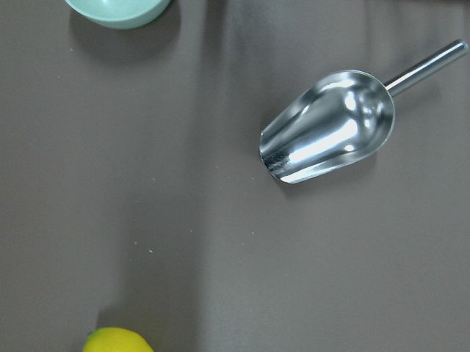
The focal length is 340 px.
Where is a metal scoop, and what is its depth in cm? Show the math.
Location: (340, 121)
Edges: (262, 158), (433, 73)
Size in the image = √((433 - 262)² + (158 - 73)²) = 191 px
Real size ≈ 20.1 cm
Distance = focal length × real size / size in the image = 340 × 20.1 / 191 = 35.8 cm
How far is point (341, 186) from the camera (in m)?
0.388
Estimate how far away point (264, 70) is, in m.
0.400
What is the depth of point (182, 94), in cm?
39.9
